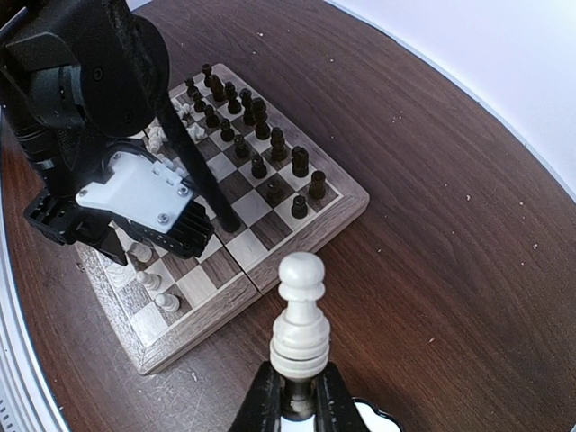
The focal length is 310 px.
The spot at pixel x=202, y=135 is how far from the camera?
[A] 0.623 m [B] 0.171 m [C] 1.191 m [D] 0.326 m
D
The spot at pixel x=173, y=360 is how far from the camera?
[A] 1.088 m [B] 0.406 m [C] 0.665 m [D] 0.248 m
D
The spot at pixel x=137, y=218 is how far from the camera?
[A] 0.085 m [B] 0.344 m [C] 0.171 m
C
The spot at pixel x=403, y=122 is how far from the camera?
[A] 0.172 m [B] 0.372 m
B
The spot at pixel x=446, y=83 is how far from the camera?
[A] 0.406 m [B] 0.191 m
A
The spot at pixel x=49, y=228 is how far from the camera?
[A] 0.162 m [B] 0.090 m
A
